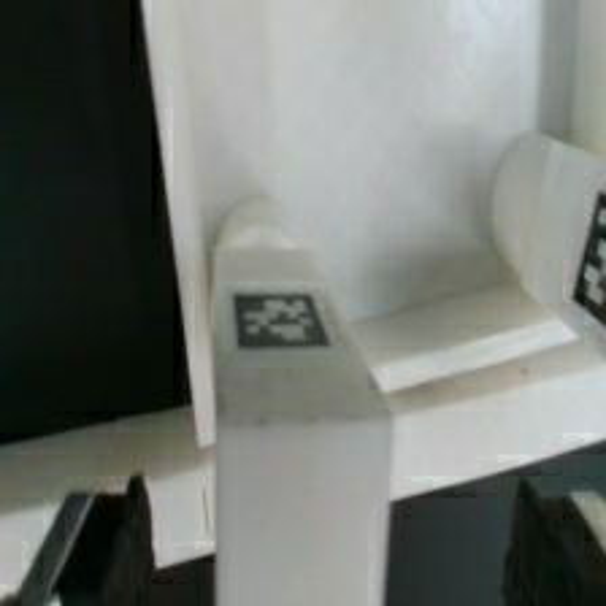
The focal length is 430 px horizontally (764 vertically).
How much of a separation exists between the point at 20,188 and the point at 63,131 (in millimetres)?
20

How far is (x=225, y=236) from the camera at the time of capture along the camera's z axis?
0.487ft

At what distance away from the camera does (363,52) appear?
0.534 ft

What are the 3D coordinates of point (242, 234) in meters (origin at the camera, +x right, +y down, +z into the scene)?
(-0.022, -0.012, 0.141)

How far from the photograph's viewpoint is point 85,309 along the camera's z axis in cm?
16.4

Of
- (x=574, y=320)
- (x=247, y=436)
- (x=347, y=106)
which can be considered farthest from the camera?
(x=347, y=106)

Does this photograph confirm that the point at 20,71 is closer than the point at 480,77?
Yes

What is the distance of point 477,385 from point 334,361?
0.101m

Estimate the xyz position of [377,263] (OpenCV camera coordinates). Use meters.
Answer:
(0.029, -0.008, 0.179)

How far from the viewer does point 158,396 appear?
0.574 ft

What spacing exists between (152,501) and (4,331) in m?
0.069

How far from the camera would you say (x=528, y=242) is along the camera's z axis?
0.157 metres

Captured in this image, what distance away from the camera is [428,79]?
0.553 ft

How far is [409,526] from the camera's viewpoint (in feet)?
0.683

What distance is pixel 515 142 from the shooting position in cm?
17.9

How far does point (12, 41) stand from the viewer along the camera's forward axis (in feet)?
0.471

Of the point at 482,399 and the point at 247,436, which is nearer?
the point at 247,436

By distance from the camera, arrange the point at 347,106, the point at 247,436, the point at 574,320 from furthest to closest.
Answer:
1. the point at 347,106
2. the point at 574,320
3. the point at 247,436

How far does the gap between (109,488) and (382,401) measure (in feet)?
0.350

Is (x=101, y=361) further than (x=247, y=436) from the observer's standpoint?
Yes

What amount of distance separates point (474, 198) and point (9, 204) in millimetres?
179

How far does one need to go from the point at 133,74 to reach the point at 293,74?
5.7cm

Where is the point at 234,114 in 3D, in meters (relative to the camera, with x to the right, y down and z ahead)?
(-0.027, -0.038, 0.159)
